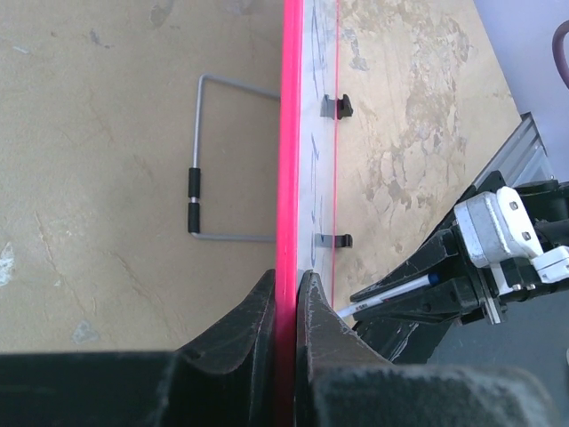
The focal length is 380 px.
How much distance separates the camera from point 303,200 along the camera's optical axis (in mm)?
127

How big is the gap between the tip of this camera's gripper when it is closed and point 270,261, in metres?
0.234

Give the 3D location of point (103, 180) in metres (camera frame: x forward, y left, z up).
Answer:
(0.312, 0.143, 0.026)

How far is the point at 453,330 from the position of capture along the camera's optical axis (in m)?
0.512

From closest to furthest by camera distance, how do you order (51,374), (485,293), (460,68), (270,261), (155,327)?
(51,374) → (485,293) → (155,327) → (270,261) → (460,68)

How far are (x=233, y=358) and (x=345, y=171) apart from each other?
0.392 meters

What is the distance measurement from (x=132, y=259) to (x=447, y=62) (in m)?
0.544

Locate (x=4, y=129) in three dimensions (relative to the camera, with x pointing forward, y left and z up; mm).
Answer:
(283, 198, 59)

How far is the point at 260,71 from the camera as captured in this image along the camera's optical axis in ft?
1.319

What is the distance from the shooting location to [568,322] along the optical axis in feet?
2.302

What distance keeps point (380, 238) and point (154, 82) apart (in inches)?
11.92

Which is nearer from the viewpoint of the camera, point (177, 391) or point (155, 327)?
point (177, 391)

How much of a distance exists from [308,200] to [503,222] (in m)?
0.138

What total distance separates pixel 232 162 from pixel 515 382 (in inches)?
13.86

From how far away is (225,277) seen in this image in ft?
1.162

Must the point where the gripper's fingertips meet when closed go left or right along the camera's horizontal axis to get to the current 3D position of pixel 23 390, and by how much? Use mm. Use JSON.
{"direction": "left", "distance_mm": 25}

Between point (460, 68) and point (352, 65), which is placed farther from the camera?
point (460, 68)

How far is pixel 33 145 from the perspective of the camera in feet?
0.953

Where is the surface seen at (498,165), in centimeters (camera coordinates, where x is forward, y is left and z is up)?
(63.7, -37.2, 8.3)

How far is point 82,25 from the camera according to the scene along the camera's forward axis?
0.318 metres

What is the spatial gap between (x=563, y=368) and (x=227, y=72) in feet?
2.541

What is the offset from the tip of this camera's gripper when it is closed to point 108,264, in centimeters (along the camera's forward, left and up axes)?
(15.8, 14.0, -1.4)

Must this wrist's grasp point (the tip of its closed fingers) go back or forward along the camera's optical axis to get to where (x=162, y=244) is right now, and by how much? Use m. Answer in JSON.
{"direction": "forward", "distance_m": 0.181}

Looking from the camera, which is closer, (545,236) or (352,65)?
(545,236)

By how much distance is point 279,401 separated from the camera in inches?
3.85

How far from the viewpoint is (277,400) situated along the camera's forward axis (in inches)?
3.88

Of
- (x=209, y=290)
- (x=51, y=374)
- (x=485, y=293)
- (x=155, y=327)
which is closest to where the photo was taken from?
(x=51, y=374)
